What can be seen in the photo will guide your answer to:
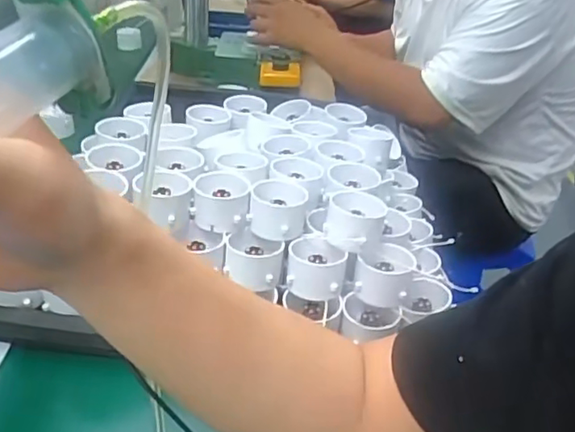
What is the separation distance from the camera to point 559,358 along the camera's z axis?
29.0cm

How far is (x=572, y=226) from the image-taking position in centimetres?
224.6

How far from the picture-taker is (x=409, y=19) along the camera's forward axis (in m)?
1.160

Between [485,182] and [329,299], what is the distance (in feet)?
2.206

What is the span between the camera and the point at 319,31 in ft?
3.673

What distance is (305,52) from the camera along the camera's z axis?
1.102 metres

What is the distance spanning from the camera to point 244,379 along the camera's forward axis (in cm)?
30.7

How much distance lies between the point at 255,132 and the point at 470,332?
0.365 m

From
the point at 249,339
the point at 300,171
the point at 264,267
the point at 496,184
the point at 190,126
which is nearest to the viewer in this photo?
the point at 249,339

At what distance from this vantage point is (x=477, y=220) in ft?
3.689

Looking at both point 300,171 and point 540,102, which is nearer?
point 300,171

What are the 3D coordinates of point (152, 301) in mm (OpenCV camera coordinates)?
(-61, 38, 266)

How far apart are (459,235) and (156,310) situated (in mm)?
889

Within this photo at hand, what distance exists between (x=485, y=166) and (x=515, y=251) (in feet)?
0.808

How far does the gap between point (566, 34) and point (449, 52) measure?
0.195m

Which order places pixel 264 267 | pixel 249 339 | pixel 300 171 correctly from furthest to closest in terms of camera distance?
pixel 300 171 > pixel 264 267 > pixel 249 339

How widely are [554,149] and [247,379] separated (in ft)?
3.265

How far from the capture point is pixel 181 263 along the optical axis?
276 millimetres

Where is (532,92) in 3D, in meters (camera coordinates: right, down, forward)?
(0.414, -0.208, 1.003)

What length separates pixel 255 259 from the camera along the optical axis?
1.609 ft

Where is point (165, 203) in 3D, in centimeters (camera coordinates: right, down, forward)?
(-10.3, -1.0, 49.9)

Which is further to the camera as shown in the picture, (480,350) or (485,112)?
(485,112)

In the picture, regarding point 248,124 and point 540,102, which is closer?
point 248,124
